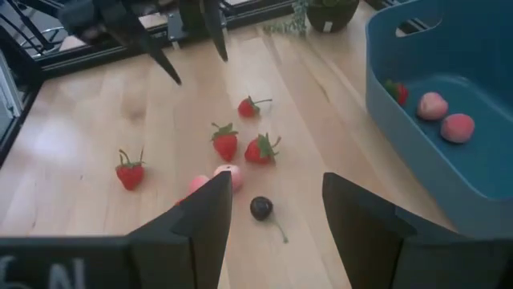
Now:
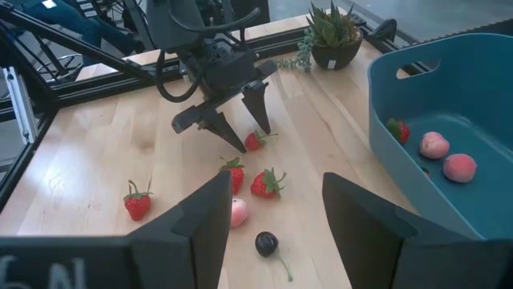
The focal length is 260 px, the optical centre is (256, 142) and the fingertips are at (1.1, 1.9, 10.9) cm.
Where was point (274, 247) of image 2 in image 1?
[269, 211]
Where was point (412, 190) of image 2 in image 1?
[409, 151]
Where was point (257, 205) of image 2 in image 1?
[252, 170]
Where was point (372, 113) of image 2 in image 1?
[369, 73]
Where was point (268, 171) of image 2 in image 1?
[263, 136]
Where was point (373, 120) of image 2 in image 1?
[371, 81]
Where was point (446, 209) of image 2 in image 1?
[445, 170]
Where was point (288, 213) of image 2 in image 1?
[283, 177]
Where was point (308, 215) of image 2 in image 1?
[303, 180]
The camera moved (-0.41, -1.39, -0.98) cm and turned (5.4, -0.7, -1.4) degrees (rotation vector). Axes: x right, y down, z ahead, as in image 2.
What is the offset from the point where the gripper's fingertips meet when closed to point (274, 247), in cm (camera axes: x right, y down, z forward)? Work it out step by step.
Same point in image 1: (269, 211)
Lens distortion: small
With the camera's turn undone = (269, 211) rotated by (-5.4, 0.7, 1.4) degrees = (271, 238)
Shift in y = 238 - 247 = -9 px, too small to triangulate
Depth by eye ≈ 27.9 cm
Right of the camera = (x - centre x) × depth / focal length = (274 - 256) × 27.9 / 260 = 1.9 cm
Down from the camera = (y - centre y) × depth / focal length = (247 - 142) × 27.9 / 260 = 11.3 cm
Offset = (right, down, depth) - fingertips = (1.9, 11.3, 27.9) - (1.1, 1.9, 10.9) = (0.8, 9.4, 17.0) cm
Would the fingertips close on that exact spot? no
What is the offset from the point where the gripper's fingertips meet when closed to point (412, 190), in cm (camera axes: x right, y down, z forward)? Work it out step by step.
Same point in image 1: (409, 151)
Lens distortion: small, but the parallax is too slight for a reliable depth
Depth by eye ≈ 28.3 cm
Right of the camera ≈ 17.2 cm
Down from the camera ≈ 5.3 cm
Offset = (right, down, depth) - fingertips = (17.2, 5.3, 28.3) - (1.1, 1.9, 10.9) = (16.1, 3.4, 17.4) cm
Would the fingertips close on that exact spot? no
